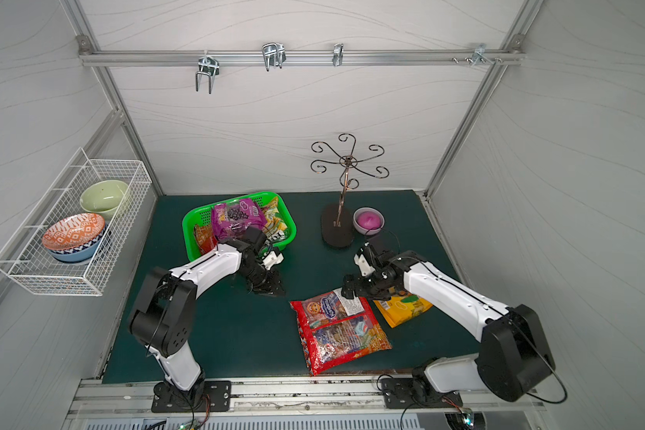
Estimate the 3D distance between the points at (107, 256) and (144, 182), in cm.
25.2
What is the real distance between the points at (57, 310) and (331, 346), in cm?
70.4
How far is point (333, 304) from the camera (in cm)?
87.4
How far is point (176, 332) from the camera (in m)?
0.466
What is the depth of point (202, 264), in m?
0.563
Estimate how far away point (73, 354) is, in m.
0.753
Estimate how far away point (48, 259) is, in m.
0.639
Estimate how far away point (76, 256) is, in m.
0.580
